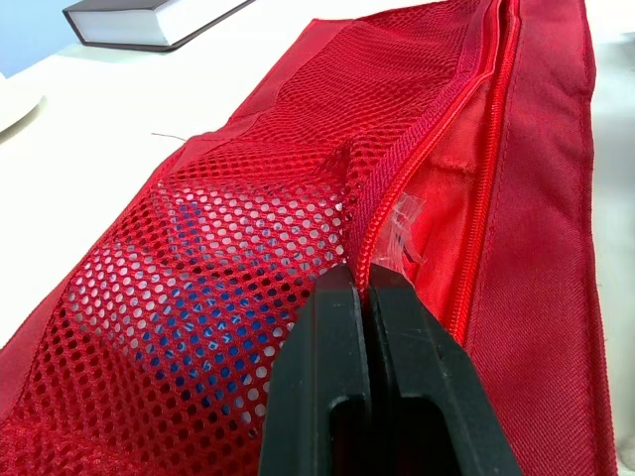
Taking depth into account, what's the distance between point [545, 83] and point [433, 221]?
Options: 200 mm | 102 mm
102 mm
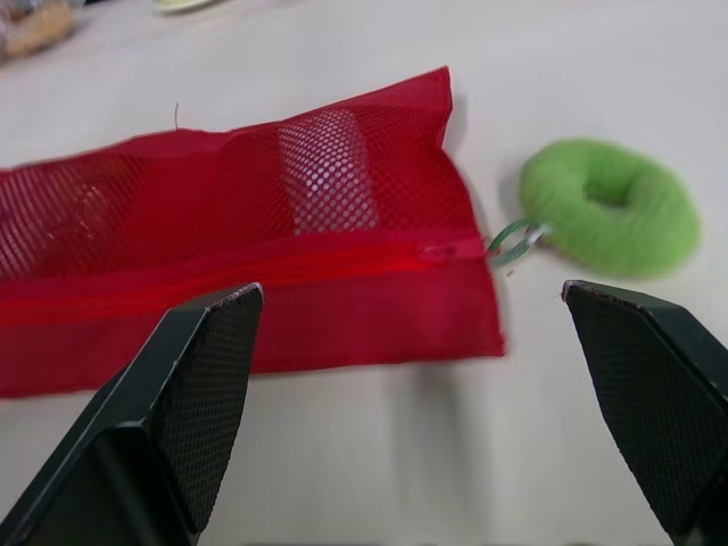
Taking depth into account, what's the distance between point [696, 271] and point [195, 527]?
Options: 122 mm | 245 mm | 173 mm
173 mm
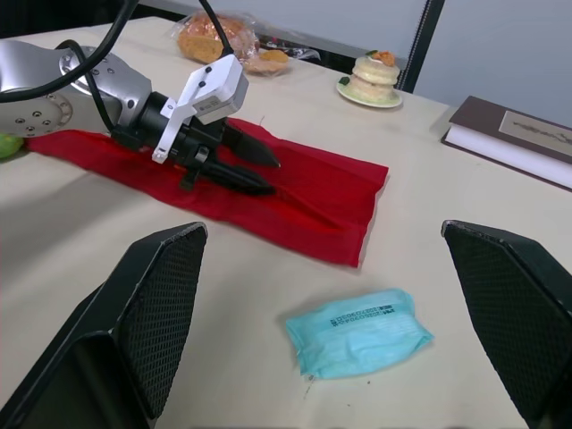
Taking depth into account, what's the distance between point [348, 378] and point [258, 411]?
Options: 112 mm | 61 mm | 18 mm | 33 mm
61 mm
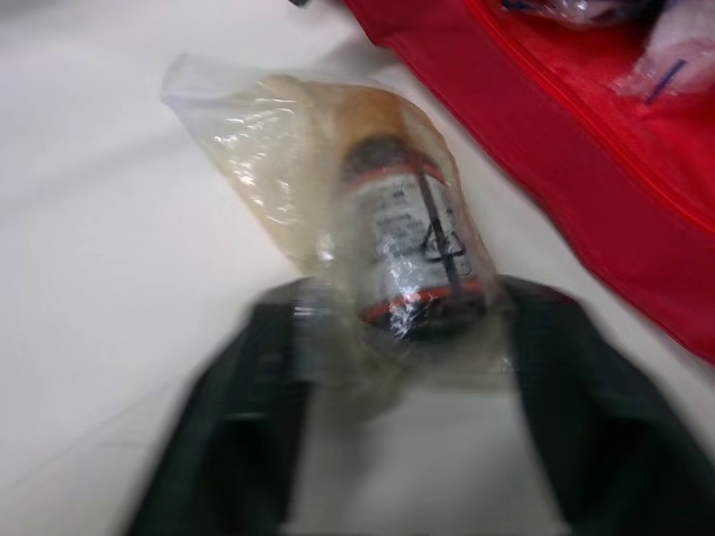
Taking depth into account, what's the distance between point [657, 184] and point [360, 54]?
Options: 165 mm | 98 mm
98 mm
